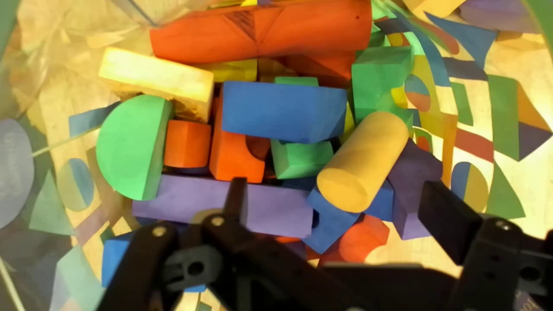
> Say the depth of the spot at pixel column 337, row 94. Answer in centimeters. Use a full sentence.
Seen from the camera, the spot at pixel column 337, row 94 lies at a depth of 24.4 centimeters.
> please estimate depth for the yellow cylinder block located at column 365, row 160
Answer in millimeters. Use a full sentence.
The z-distance from the camera to the yellow cylinder block located at column 365, row 160 is 213 millimeters.
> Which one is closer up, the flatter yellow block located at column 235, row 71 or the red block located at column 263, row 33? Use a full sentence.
Out of the flatter yellow block located at column 235, row 71 and the red block located at column 263, row 33, closest to the camera is the red block.
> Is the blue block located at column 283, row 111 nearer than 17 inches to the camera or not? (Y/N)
Y
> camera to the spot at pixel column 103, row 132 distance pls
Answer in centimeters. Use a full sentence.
The z-distance from the camera to the spot at pixel column 103, row 132 is 23.0 centimeters.
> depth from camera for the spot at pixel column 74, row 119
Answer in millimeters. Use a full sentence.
In this image, the depth of the spot at pixel column 74, row 119 is roughly 221 millimeters.
